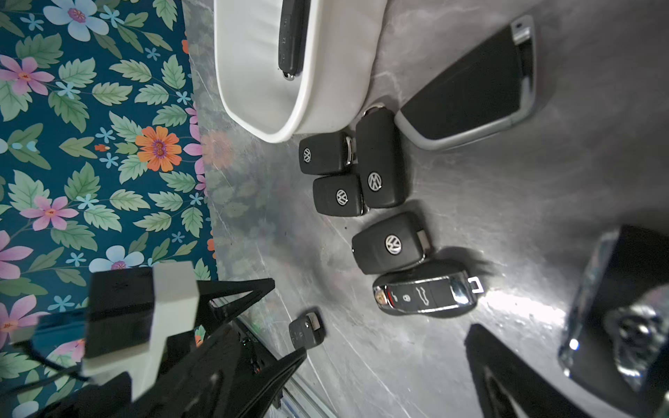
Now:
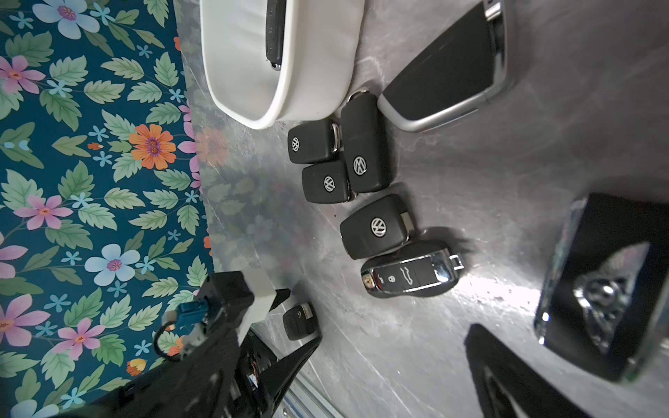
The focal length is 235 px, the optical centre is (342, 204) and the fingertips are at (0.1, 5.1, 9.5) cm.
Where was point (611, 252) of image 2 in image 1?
[646, 289]
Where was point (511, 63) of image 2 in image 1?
[540, 89]
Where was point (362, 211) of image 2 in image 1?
[376, 227]
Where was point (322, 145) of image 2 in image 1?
[335, 157]
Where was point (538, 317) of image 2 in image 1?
[563, 347]
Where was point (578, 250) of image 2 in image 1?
[609, 283]
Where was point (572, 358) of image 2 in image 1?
[601, 394]
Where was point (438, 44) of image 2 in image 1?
[462, 64]
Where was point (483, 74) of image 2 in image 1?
[509, 98]
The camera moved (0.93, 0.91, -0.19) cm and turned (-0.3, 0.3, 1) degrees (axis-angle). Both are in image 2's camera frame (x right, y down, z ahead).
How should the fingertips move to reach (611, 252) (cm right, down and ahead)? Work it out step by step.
Same point in image 1: (646, 289)
Lens distortion: small
With the camera's turn undone = (646, 289) rotated by (0.3, -0.3, -1) degrees = (644, 282)
Shift in x = 644 − 611 = 33 px
Pixels from centre = 644 − 342 = 302 px
Depth = (focal length × move right − pixels from centre × move ahead) ÷ shift = (235 × 0.93 − 302 × (-0.19)) ÷ 33 = (218.55 − (-57.38)) ÷ 33 = 275.93 ÷ 33 = 8.4 cm
Right of the camera = (x − centre x) × depth ÷ focal length = (611 − 342) × 8.4 ÷ 235 = 9.6 cm
Down from the camera = (y − centre y) × depth ÷ focal length = (252 − 204) × 8.4 ÷ 235 = 1.7 cm
Offset = (right, down, depth) − fingertips = (9.6, 1.7, 8.4) − (0.1, 5.1, 9.5) = (9.5, -3.4, -1.1) cm
Between the fingers? no
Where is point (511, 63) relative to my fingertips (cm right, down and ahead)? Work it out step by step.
Same point in image 1: (540, 89)
Lens distortion: small
With the camera's turn undone = (540, 89) rotated by (0.3, -0.3, -1) degrees = (536, 85)
Shift in x = 536 − 511 = 25 px
Pixels from centre = 536 − 342 = 194 px
Depth = (focal length × move right − pixels from centre × move ahead) ÷ shift = (235 × 0.93 − 194 × (-0.19)) ÷ 25 = (218.55 − (-36.86)) ÷ 25 = 255.41 ÷ 25 = 10.2 cm
Right of the camera ≈ 7.3 cm
Down from the camera ≈ -5.7 cm
Offset = (right, down, depth) − fingertips = (7.3, -5.7, 10.2) − (0.1, 5.1, 9.5) = (7.2, -10.8, 0.7) cm
Between the fingers? no
